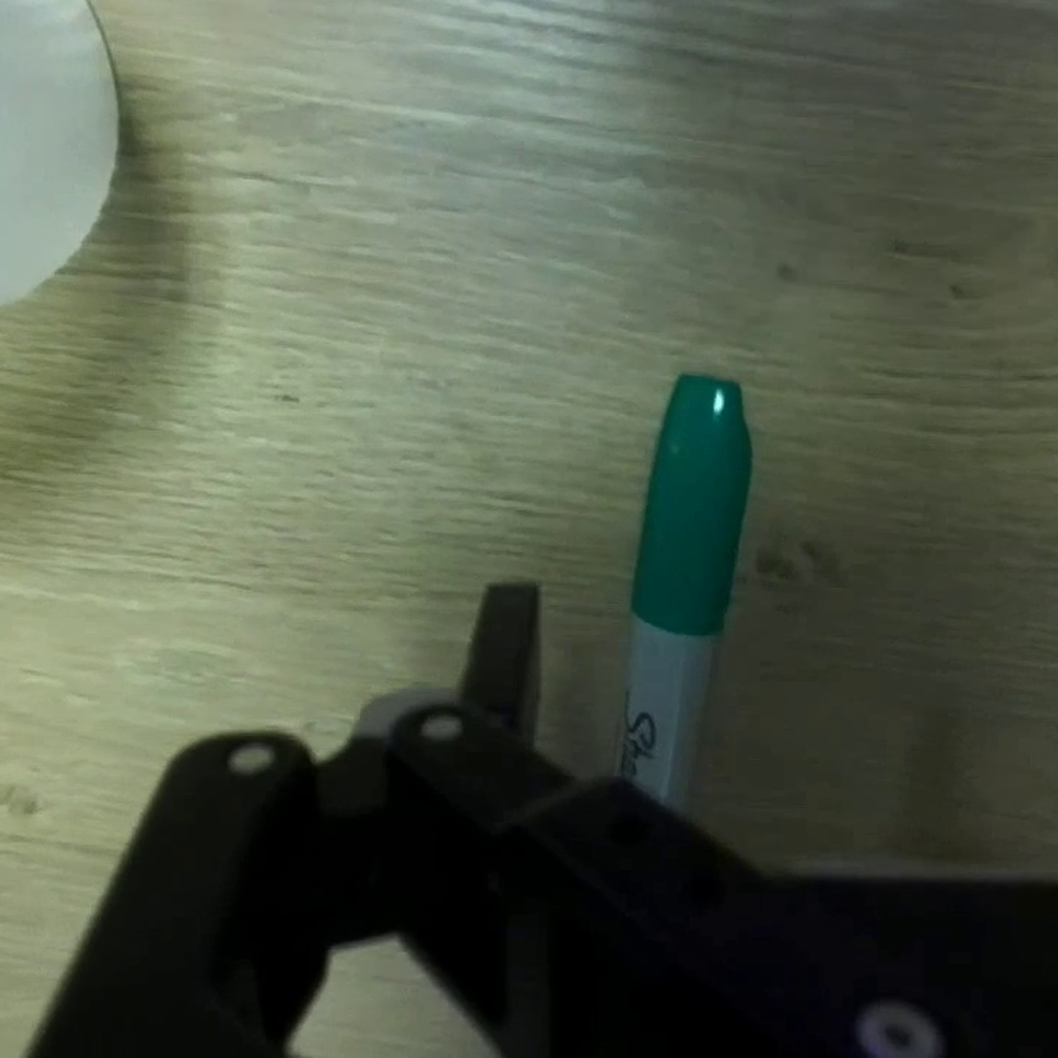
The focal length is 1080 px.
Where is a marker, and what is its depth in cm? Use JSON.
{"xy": [684, 563], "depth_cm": 22.4}
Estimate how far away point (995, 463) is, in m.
0.230
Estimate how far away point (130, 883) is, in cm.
9.2
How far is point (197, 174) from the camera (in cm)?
21.7
